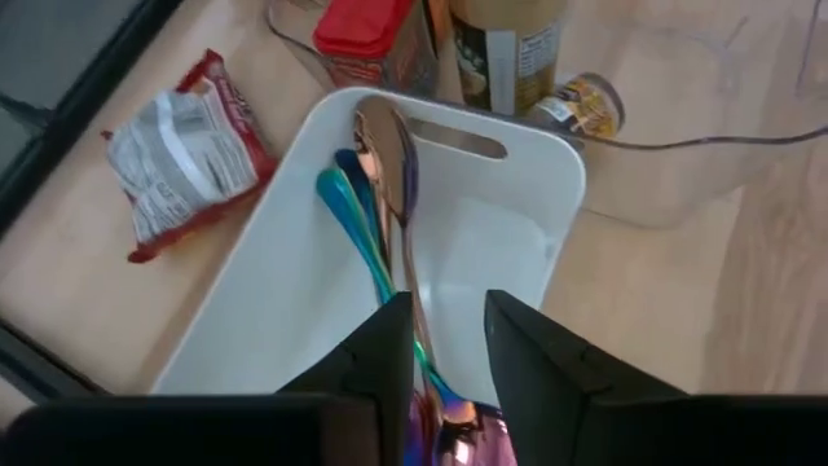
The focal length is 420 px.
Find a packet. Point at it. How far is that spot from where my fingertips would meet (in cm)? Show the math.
Where the fingertips would meet: pixel (455, 310), depth ≈ 11.0 cm
Packet: pixel (194, 166), depth ≈ 28.3 cm
Ahead = object depth − fingertip depth = 28.3 − 11.0 = 17.3 cm
Right of the fingertips ≈ -16.1 cm
Down from the fingertips ≈ -6.7 cm
Total distance = √(ahead² + right² + down²) = √(17.3² + (-16.1)² + (-6.7)²) = 24.6 cm
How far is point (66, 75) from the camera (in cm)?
38.0
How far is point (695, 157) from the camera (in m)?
0.267
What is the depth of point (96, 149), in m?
0.363
